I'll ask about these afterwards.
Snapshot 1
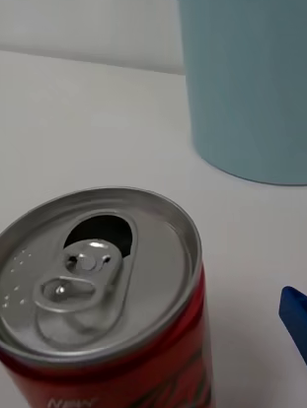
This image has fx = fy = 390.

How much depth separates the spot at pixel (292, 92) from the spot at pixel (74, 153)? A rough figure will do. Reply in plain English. The camera's distance to the spot at pixel (74, 153) is greater than its distance to the spot at pixel (292, 92) by 11cm.
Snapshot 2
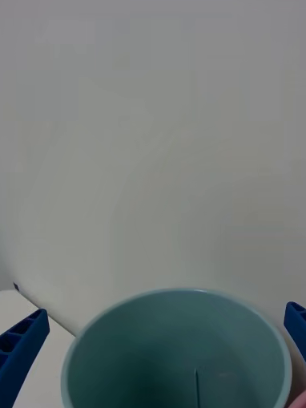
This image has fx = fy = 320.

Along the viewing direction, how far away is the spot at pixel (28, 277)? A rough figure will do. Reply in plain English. The range from the camera to the spot at pixel (28, 277) is 68cm.
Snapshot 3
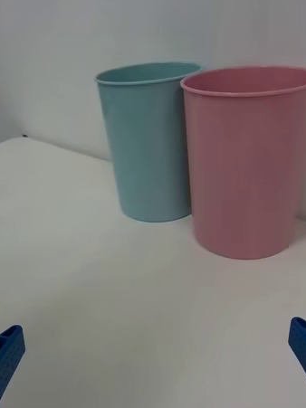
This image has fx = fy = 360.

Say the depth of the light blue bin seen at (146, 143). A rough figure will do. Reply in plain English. The light blue bin seen at (146, 143) is at a depth of 52cm.
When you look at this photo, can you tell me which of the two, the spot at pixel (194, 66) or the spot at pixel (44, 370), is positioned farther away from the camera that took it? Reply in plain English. Given the spot at pixel (194, 66) and the spot at pixel (44, 370), the farther one from the lens is the spot at pixel (194, 66).
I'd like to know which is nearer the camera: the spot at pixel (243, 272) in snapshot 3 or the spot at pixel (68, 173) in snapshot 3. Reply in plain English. Looking at the spot at pixel (243, 272) in snapshot 3 and the spot at pixel (68, 173) in snapshot 3, the camera sits closer to the spot at pixel (243, 272) in snapshot 3.
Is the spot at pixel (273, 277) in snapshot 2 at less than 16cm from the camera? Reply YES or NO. NO.
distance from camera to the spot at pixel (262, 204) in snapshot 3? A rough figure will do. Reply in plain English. The spot at pixel (262, 204) in snapshot 3 has a depth from the camera of 44cm.
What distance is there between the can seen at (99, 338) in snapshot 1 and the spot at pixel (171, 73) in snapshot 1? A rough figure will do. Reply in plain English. The vector from the can seen at (99, 338) in snapshot 1 to the spot at pixel (171, 73) in snapshot 1 has a length of 43cm.
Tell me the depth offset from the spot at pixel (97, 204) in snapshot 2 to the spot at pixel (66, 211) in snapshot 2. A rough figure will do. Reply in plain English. The depth of the spot at pixel (66, 211) in snapshot 2 exceeds that of the spot at pixel (97, 204) in snapshot 2 by 6cm.
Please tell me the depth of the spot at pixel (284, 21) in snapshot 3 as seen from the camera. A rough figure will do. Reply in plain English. The spot at pixel (284, 21) in snapshot 3 has a depth from the camera of 47cm.
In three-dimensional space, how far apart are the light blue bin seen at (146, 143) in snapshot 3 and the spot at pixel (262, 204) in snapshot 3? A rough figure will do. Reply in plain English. The 3D distance between the light blue bin seen at (146, 143) in snapshot 3 and the spot at pixel (262, 204) in snapshot 3 comes to 19cm.
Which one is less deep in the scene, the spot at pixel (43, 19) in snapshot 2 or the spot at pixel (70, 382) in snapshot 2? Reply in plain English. Comparing the spot at pixel (43, 19) in snapshot 2 and the spot at pixel (70, 382) in snapshot 2, the smaller distance from the camera belongs to the spot at pixel (70, 382) in snapshot 2.
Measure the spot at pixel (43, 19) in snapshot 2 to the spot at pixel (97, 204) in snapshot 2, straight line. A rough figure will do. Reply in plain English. The real-world distance between the spot at pixel (43, 19) in snapshot 2 and the spot at pixel (97, 204) in snapshot 2 is approximately 22cm.
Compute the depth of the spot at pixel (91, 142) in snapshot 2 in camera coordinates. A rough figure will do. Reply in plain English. The estimated depth of the spot at pixel (91, 142) in snapshot 2 from the camera is 38cm.
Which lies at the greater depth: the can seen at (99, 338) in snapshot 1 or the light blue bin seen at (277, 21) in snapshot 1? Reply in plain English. For the can seen at (99, 338) in snapshot 1 versus the light blue bin seen at (277, 21) in snapshot 1, the deeper object is the light blue bin.
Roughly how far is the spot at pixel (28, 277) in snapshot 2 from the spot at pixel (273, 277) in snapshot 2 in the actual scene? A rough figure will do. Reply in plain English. The vector from the spot at pixel (28, 277) in snapshot 2 to the spot at pixel (273, 277) in snapshot 2 has a length of 57cm.
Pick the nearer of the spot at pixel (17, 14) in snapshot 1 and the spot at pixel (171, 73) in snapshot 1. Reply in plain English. Comparing the spot at pixel (17, 14) in snapshot 1 with the spot at pixel (171, 73) in snapshot 1, the nearer to the camera is the spot at pixel (171, 73) in snapshot 1.
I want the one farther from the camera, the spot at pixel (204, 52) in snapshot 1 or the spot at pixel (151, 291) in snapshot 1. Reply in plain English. In terms of distance to the camera, between the spot at pixel (204, 52) in snapshot 1 and the spot at pixel (151, 291) in snapshot 1 the larger belongs to the spot at pixel (204, 52) in snapshot 1.
